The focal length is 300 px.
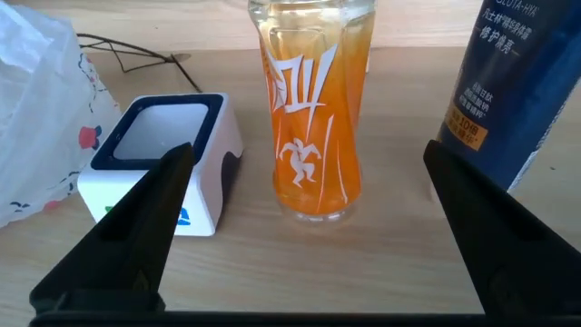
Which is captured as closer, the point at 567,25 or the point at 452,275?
the point at 567,25

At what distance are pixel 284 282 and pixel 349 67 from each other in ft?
0.47

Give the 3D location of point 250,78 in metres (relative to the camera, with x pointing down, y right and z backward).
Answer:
(-0.132, -0.061, -0.462)

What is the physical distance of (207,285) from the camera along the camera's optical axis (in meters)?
0.20

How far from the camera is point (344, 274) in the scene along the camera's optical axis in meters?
0.20

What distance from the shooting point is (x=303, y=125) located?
0.17 m

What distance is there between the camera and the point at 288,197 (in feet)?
0.72

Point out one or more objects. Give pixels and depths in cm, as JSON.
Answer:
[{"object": "white shopping bag", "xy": [36, 117], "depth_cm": 23.9}, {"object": "dark blue tube", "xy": [513, 82], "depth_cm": 15.4}, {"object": "orange drink bottle", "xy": [312, 117], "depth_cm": 16.9}]

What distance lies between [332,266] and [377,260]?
32 mm

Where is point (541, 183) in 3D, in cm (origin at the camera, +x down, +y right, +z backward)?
(1.7, 21.1, -24.7)

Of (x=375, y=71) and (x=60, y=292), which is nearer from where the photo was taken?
(x=60, y=292)

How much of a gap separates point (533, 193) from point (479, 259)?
0.21 meters

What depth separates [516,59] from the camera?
0.497 feet

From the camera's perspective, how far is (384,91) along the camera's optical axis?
389 mm

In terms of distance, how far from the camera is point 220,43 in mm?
557

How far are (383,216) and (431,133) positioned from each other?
12.8 cm

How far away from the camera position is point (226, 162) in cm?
25.3

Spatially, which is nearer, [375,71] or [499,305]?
[499,305]
